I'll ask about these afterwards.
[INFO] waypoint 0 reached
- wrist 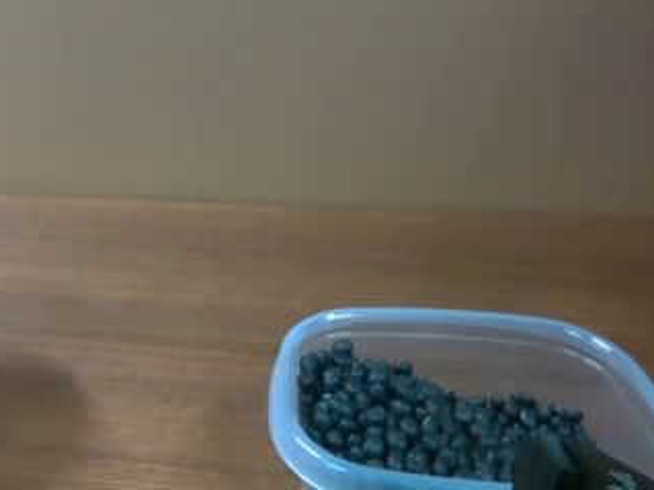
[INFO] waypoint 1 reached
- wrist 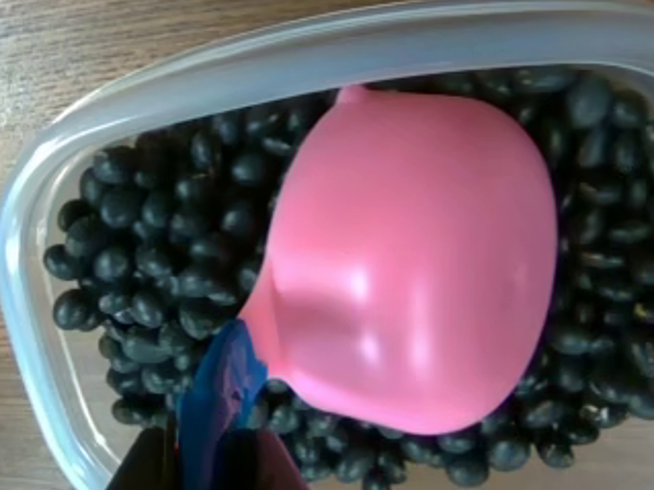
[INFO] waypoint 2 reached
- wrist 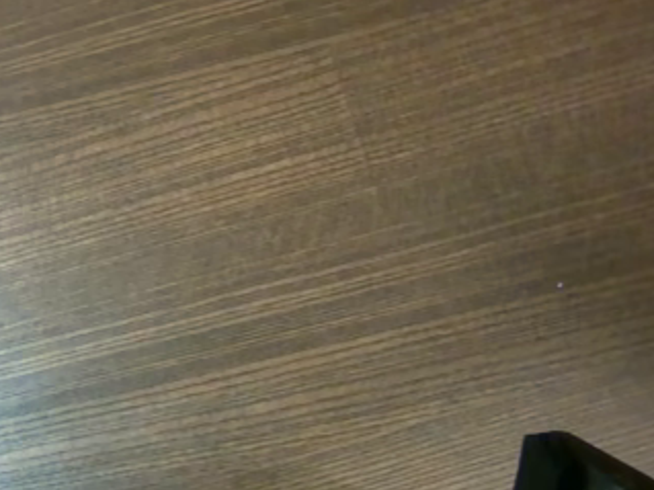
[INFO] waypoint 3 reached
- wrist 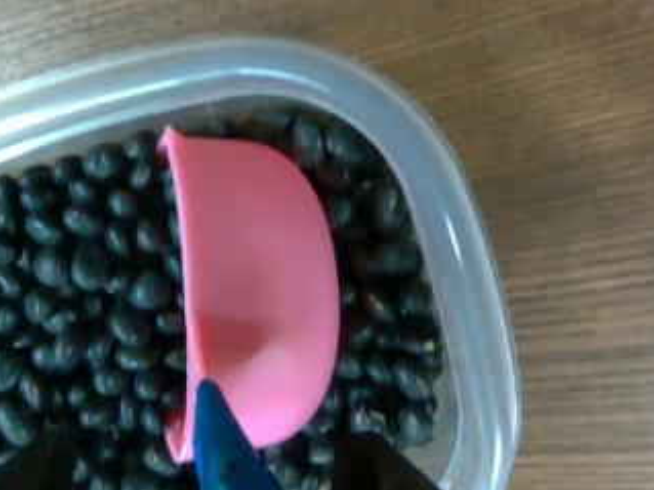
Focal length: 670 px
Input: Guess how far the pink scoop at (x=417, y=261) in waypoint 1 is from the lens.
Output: 0.125 m
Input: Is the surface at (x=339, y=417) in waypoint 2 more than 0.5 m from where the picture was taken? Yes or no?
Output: no
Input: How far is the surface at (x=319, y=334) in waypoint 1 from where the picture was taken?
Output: 0.129 m
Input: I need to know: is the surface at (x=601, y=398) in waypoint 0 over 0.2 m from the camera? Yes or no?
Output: yes
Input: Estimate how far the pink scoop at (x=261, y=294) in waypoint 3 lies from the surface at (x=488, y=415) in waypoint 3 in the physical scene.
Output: 0.047 m
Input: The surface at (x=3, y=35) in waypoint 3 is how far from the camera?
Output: 0.199 m
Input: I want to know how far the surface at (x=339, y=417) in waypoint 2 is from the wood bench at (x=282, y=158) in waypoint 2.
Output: 0.102 m
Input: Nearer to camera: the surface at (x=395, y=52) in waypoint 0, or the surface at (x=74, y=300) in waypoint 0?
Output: the surface at (x=74, y=300) in waypoint 0
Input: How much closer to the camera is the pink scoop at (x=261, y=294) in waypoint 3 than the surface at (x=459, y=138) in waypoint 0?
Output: 0.480 m
